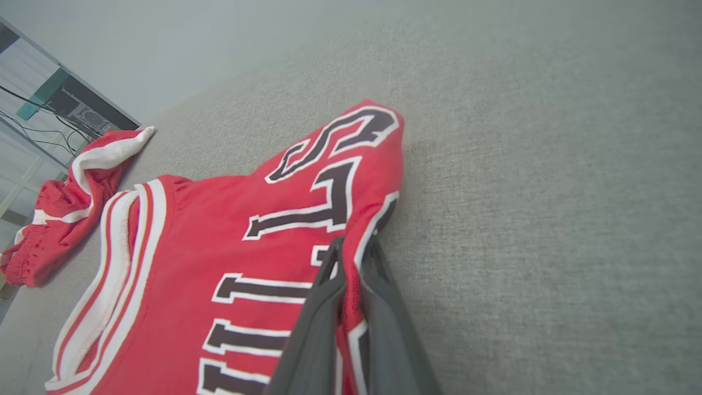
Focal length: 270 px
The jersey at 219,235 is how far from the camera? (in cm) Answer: 13.7 cm
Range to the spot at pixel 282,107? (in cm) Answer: 21.2 cm
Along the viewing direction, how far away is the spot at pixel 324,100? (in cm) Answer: 18.8 cm
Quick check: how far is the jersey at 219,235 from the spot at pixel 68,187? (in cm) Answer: 30.2 cm
